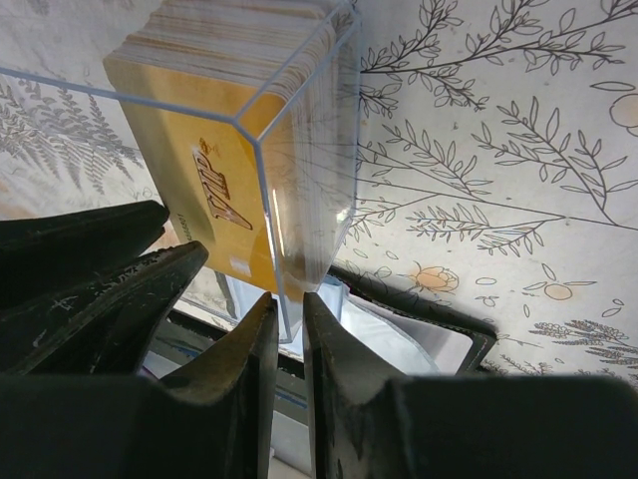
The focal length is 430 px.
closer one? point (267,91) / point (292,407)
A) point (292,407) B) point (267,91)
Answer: B
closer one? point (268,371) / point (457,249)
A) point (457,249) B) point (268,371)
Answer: B
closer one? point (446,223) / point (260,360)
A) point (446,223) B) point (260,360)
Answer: B
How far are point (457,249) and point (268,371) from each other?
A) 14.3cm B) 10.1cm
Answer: B
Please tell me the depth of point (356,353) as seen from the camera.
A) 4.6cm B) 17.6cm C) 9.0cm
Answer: C
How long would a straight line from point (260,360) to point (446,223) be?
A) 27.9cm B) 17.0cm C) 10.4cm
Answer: C
